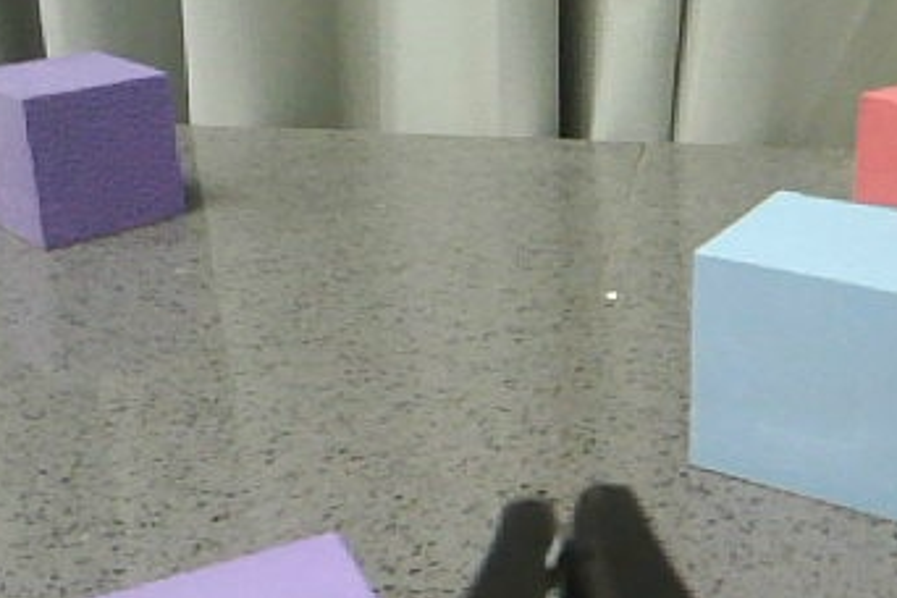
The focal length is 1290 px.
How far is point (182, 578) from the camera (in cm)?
19.5
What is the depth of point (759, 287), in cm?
32.1
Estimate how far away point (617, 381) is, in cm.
39.2
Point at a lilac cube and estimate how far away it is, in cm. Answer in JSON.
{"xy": [69, 135], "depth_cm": 49.5}
